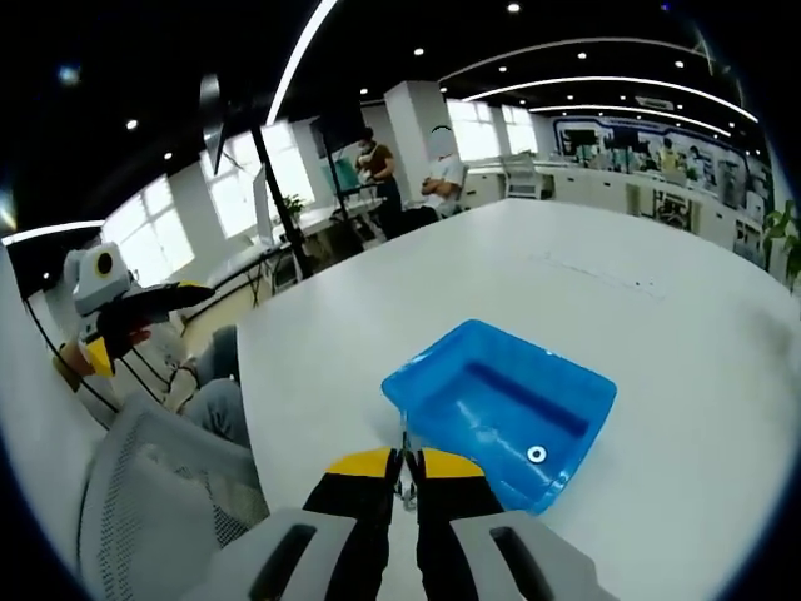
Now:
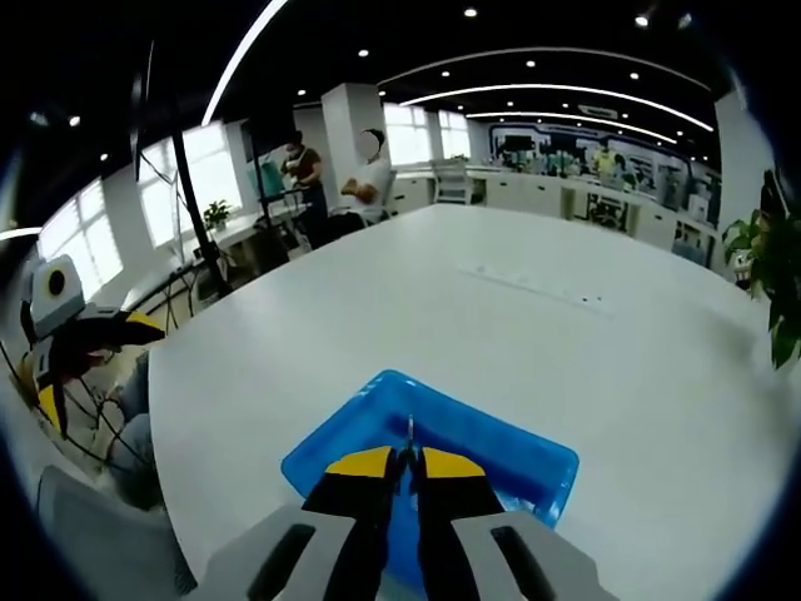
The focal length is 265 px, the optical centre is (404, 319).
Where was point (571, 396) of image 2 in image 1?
[618, 359]
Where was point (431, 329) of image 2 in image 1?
[504, 302]
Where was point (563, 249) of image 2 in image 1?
[622, 242]
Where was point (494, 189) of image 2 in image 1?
[563, 185]
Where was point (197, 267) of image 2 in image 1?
[283, 251]
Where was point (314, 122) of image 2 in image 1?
[382, 119]
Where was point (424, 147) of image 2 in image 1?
[492, 142]
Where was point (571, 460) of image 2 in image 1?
[610, 391]
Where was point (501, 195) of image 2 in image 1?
[569, 191]
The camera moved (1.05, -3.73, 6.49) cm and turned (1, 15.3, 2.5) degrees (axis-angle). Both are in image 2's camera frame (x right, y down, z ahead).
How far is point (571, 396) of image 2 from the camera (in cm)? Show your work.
Same point in image 1: (618, 359)
Lens distortion: too large to triangulate
Estimated depth ≈ 22.4 cm
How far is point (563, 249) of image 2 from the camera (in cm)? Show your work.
Same point in image 1: (622, 242)
Lens distortion: too large to triangulate
Estimated depth ≈ 53.2 cm
